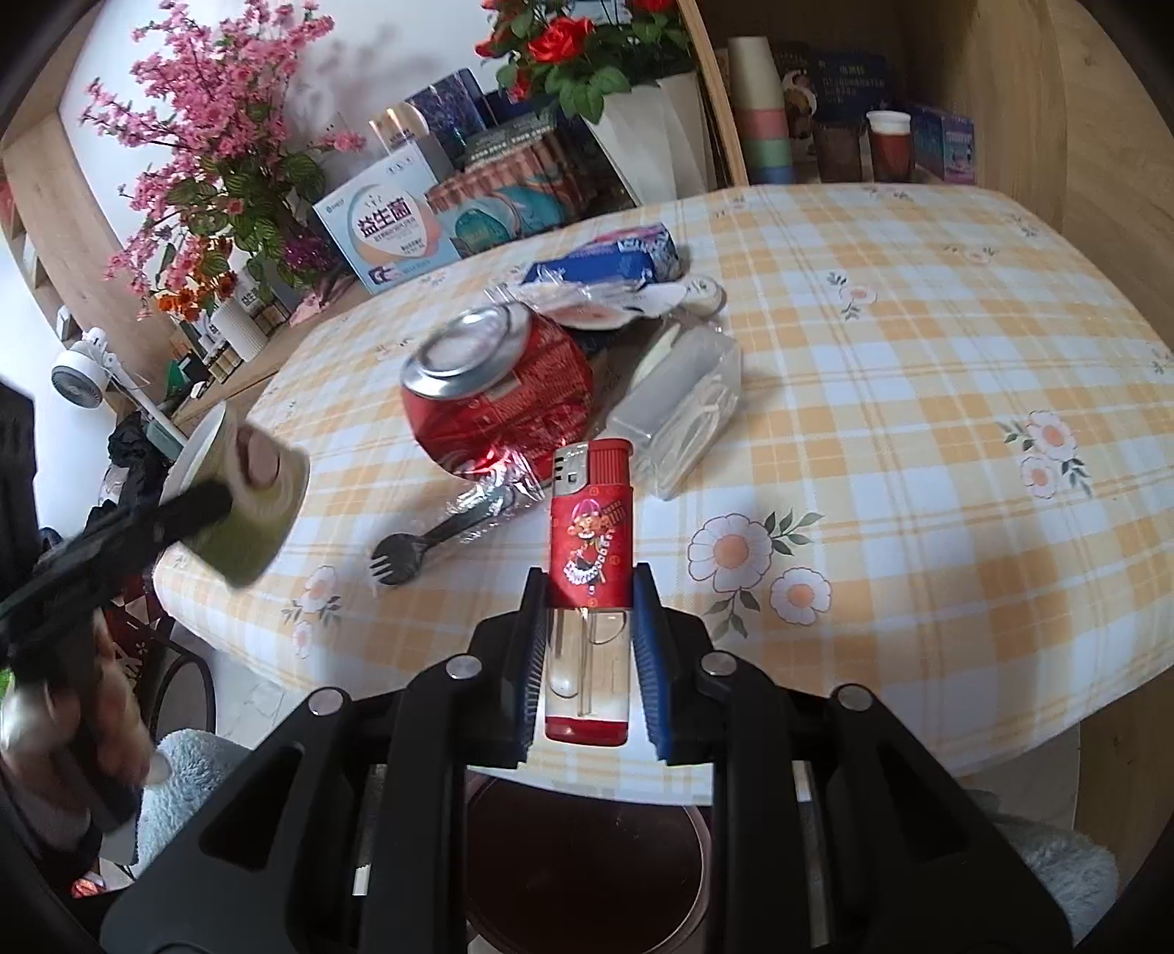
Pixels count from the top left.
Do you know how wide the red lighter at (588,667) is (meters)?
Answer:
Approx. 0.021 m
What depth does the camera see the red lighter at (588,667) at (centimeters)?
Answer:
Approx. 10.9 cm
